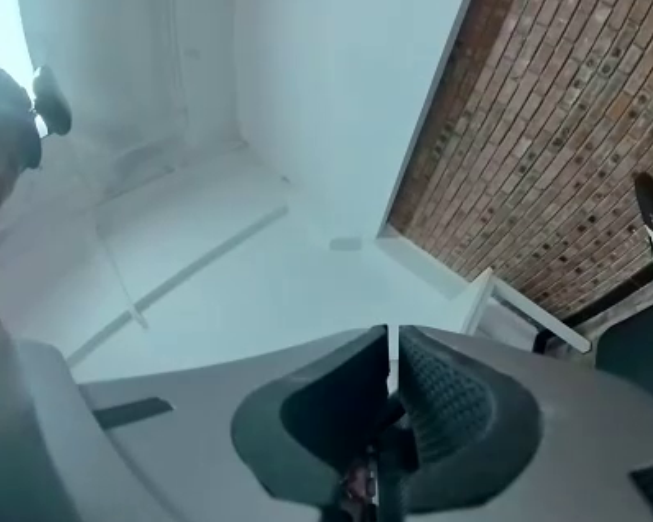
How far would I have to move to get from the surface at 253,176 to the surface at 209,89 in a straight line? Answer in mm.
803 millimetres
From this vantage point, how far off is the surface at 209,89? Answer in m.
1.682 metres
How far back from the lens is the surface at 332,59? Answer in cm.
99.4 centimetres
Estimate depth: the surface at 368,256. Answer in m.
1.603 metres
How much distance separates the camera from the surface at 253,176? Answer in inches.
78.7 inches
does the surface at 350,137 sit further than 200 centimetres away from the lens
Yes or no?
no
